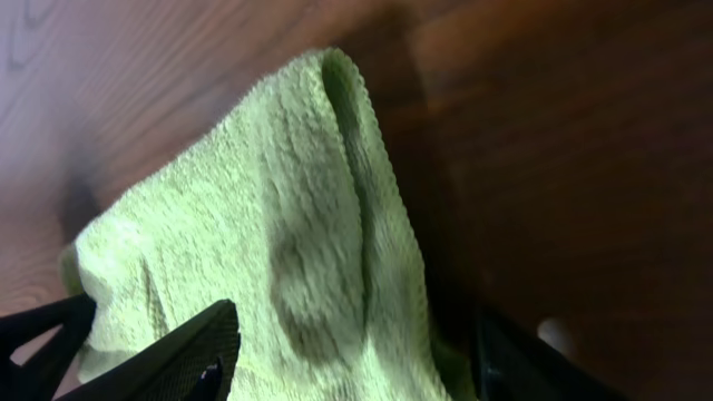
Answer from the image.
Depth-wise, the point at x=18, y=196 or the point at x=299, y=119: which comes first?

The nearer to the camera, of the point at x=18, y=196 and the point at x=299, y=119, is the point at x=299, y=119.

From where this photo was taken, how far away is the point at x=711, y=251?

The camera sees the point at x=711, y=251 at a depth of 2.7 inches.

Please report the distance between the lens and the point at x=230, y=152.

The distance between the lens and the point at x=230, y=152 is 5.3 inches.

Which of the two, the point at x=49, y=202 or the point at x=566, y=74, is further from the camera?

From the camera's viewpoint, the farther of the point at x=49, y=202 and the point at x=566, y=74 is the point at x=49, y=202.

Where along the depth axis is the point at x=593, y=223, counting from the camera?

From the look of it, the point at x=593, y=223 is 3.1 inches from the camera.

